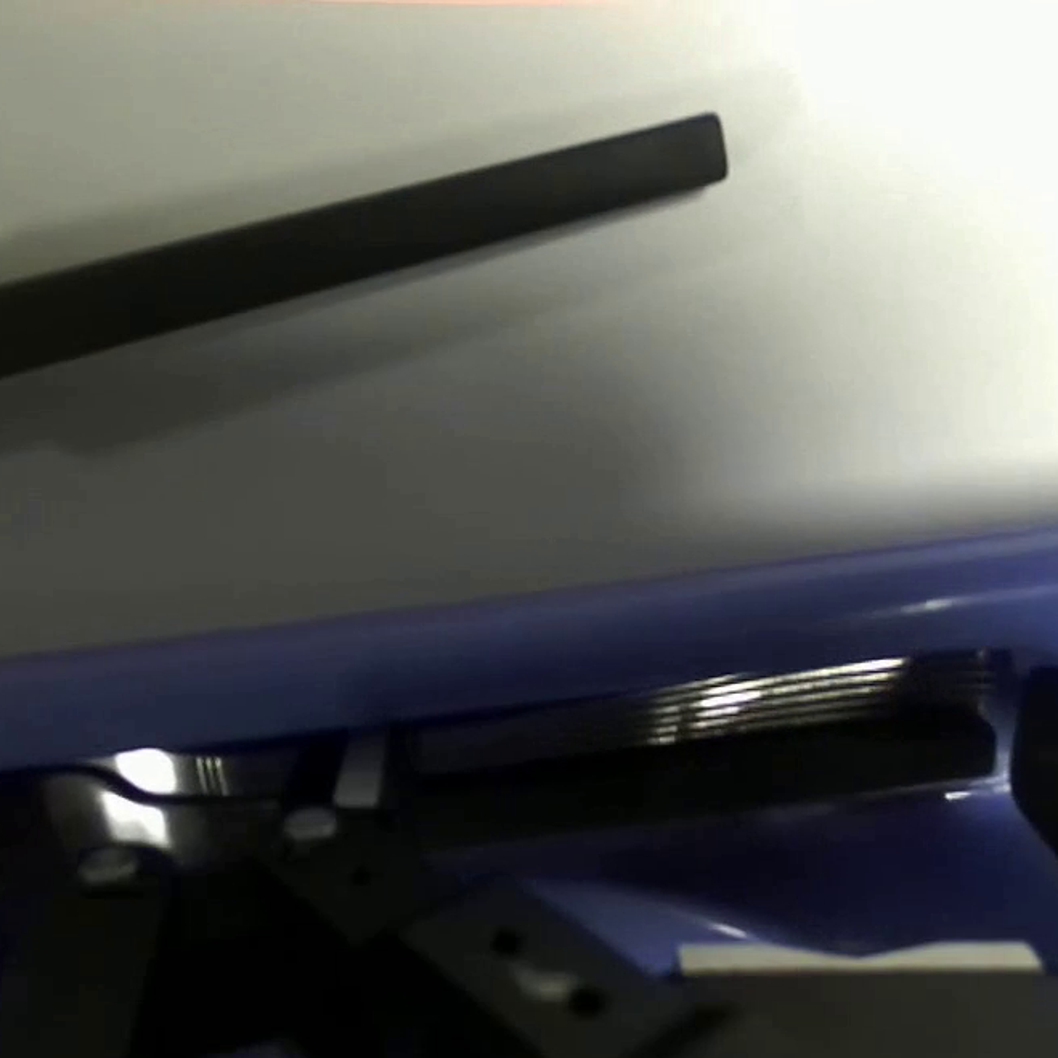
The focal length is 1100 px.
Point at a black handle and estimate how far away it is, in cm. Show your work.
Location: (20, 326)
Edge pixels: (295, 215), (314, 293)
Size in the image = √((314 - 295)² + (293 - 215)²) = 80 px
Real size ≈ 1.0 cm
Depth = focal length × real size / size in the image = 1100 × 1.0 / 80 = 13.8 cm
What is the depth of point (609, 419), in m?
0.16
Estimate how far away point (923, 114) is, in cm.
15.1
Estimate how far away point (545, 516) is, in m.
0.17
